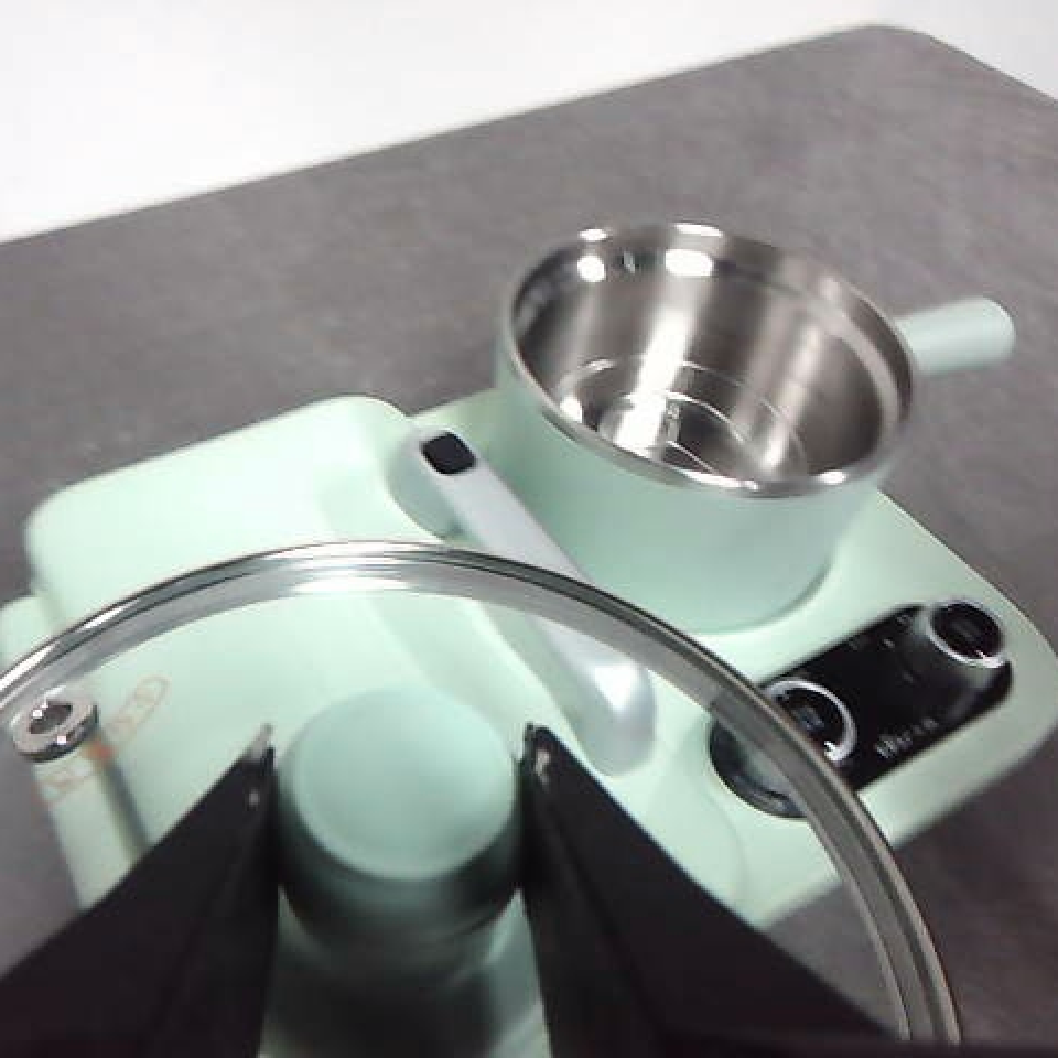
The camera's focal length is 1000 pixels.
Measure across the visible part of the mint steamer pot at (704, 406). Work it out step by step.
Actual size ≈ 15.8 cm
Opposite edges: (565, 247), (863, 499)
Apparent size = √((863 - 565)² + (499 - 247)²) = 390 px
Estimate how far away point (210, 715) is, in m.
0.288
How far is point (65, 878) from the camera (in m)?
0.199
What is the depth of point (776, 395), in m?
0.441
